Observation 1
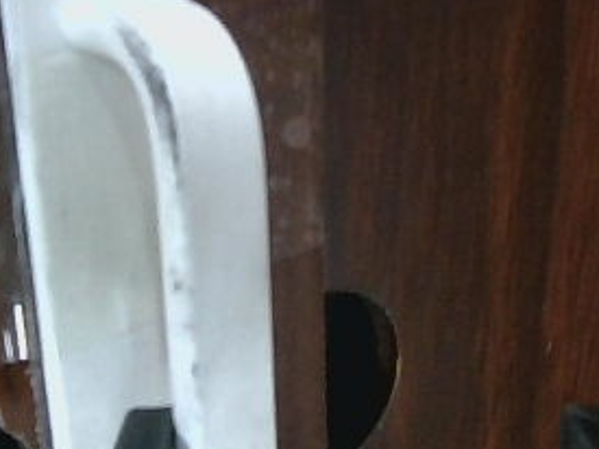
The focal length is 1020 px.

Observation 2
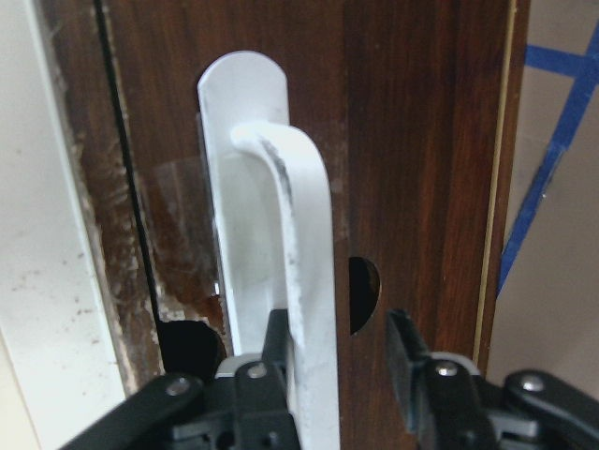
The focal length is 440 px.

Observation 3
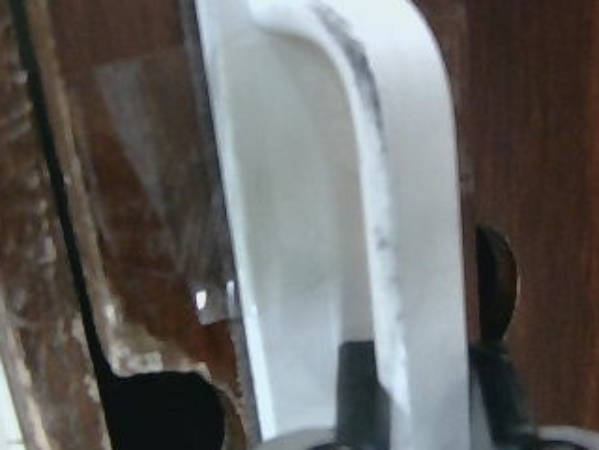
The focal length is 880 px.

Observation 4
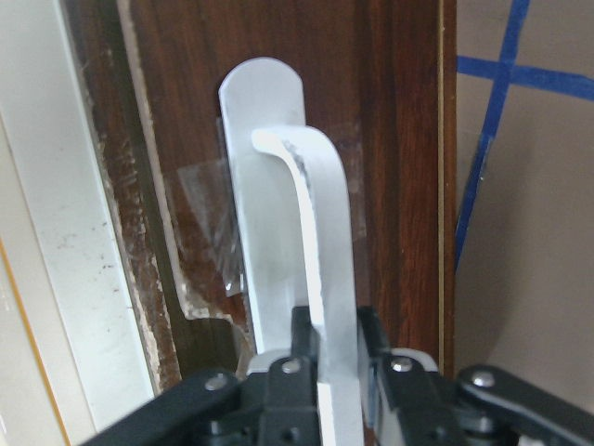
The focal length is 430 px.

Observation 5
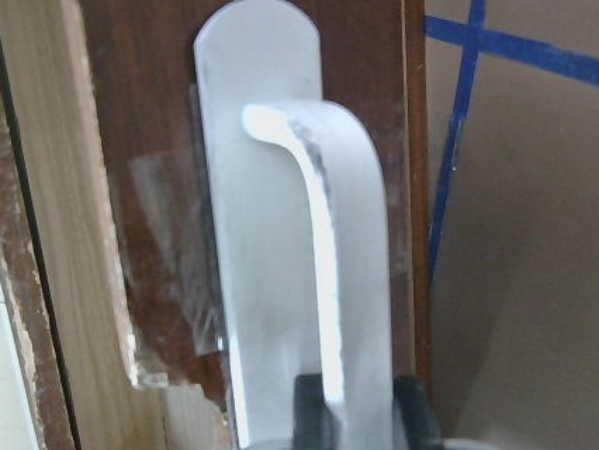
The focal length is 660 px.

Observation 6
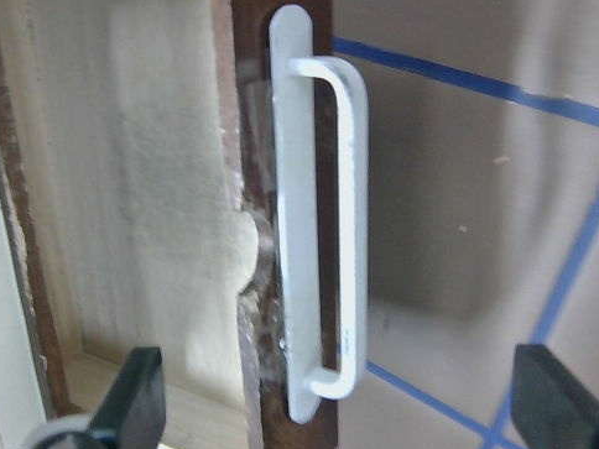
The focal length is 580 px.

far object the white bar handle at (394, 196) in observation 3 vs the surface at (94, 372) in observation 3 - The surface at (94, 372) in observation 3.
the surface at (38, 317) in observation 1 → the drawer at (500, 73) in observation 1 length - 104 mm.
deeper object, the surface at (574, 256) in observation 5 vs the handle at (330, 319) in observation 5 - The surface at (574, 256) in observation 5.
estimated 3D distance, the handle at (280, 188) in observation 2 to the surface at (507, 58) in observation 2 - 153 mm.
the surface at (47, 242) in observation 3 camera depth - 142 mm.
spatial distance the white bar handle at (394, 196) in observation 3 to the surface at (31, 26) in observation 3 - 60 mm.
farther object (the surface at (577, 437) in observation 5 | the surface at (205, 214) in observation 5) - The surface at (577, 437) in observation 5.
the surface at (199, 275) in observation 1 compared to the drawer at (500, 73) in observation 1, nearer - The surface at (199, 275) in observation 1.
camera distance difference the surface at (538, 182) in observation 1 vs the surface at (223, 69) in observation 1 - 90 mm.
